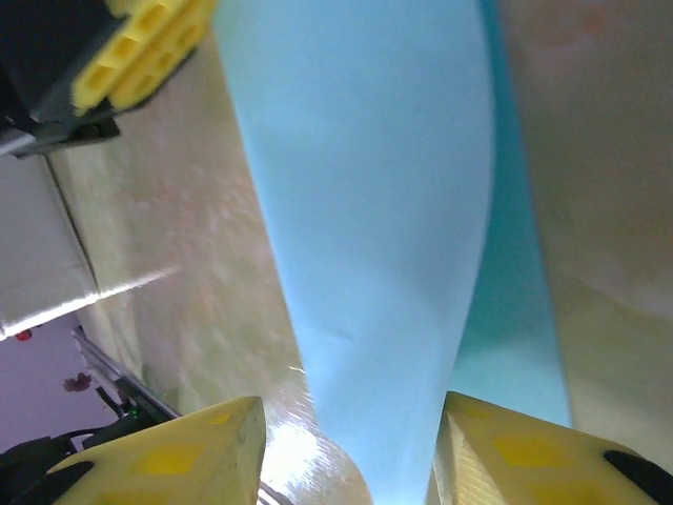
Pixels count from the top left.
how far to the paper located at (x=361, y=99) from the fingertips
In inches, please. about 3.2 inches
